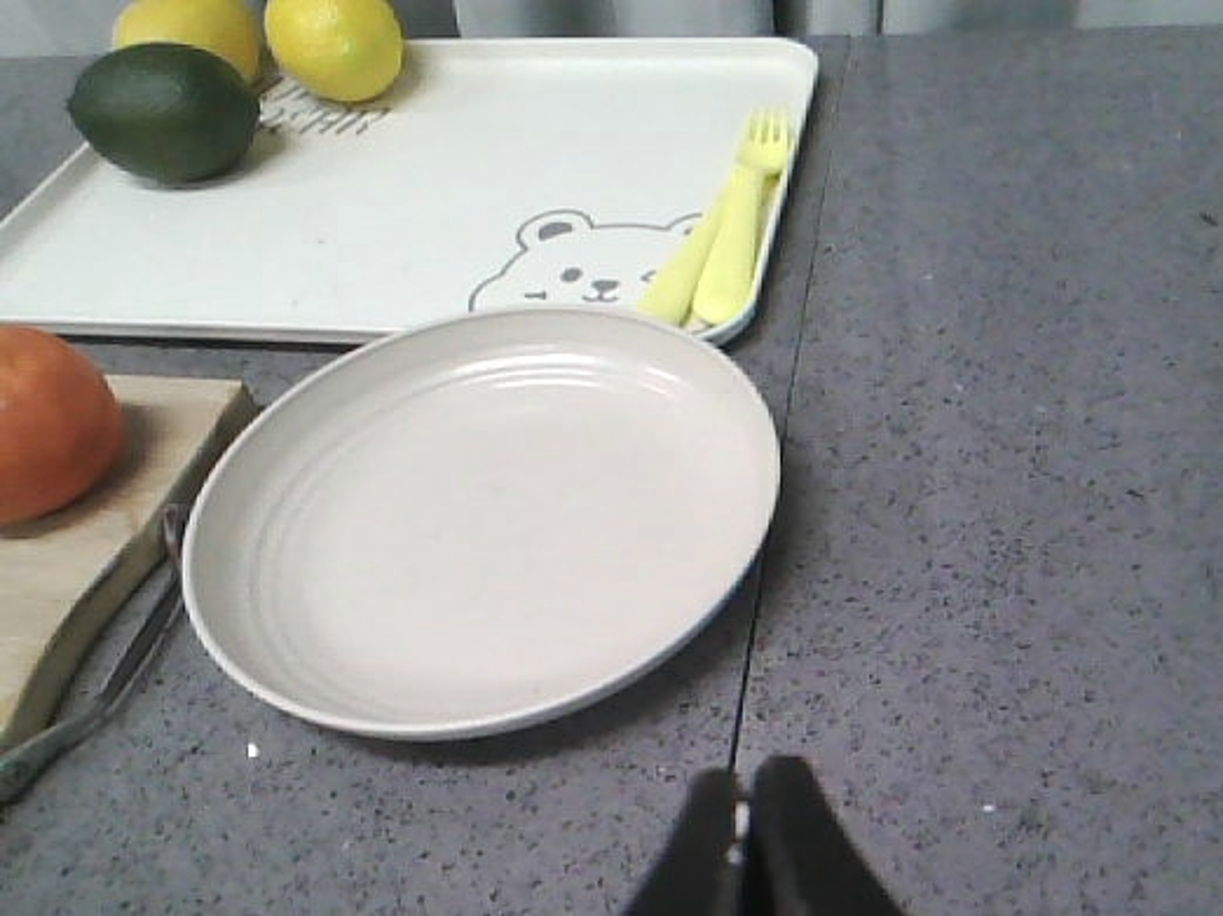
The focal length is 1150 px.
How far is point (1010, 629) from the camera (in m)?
0.359
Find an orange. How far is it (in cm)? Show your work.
Location: (59, 411)
Edges: (62, 340), (62, 507)
Apparent size = 507 - 340 = 167 px
Physical size ≈ 5.8 cm
Depth = focal length × physical size / apparent size = 1150 × 5.8 / 167 = 39.9 cm
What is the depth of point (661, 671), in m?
0.361
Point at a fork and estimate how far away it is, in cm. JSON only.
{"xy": [727, 282], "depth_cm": 47.8}
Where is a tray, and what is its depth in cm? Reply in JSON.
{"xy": [528, 169], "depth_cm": 57.5}
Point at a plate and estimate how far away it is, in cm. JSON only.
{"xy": [486, 516], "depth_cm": 41.3}
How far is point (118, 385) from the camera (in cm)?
46.2
